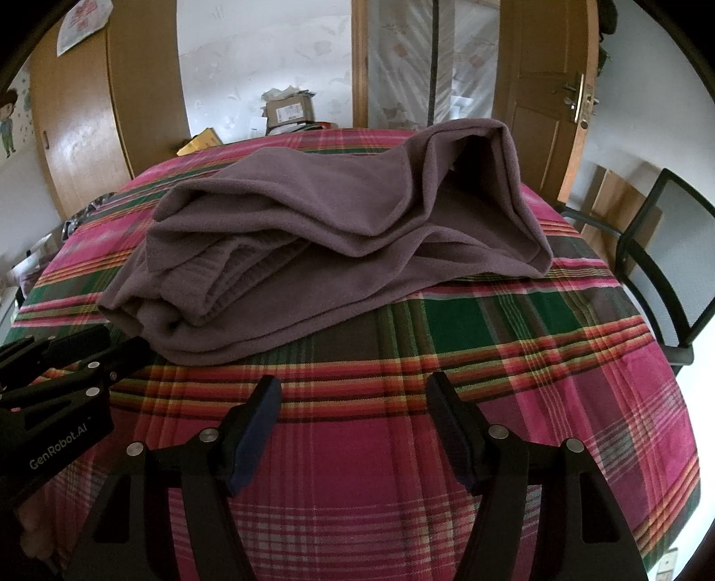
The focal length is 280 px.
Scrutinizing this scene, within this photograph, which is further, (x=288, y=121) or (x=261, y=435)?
(x=288, y=121)

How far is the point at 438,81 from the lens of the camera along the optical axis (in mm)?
1160

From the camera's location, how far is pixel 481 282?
0.154 m

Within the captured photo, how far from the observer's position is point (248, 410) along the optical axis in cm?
8.1

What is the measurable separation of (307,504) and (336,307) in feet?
0.302

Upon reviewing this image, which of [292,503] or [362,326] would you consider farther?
[362,326]

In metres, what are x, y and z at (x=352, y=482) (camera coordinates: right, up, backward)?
(-0.001, -0.062, -0.083)

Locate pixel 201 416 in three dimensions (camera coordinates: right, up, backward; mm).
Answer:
(-69, -49, -102)

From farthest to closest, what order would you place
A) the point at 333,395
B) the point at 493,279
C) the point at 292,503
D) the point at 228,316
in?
the point at 493,279, the point at 228,316, the point at 333,395, the point at 292,503

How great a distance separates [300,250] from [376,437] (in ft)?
0.347

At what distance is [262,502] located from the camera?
7.8cm

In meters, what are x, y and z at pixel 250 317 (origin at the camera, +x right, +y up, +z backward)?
(-0.054, -0.005, -0.133)

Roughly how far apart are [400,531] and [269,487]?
0.163 ft

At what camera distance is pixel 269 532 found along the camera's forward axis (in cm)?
7.0

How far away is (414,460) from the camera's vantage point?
8.8 centimetres

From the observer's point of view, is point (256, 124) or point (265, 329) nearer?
point (265, 329)

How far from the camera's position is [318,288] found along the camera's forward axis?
0.464 feet

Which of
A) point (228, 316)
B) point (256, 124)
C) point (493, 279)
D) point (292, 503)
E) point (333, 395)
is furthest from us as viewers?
point (256, 124)

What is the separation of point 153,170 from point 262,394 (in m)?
0.594

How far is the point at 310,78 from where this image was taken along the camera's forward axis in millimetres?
996

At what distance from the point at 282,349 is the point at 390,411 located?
5.8 centimetres

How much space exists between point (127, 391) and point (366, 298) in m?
0.143

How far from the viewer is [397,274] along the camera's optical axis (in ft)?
0.467
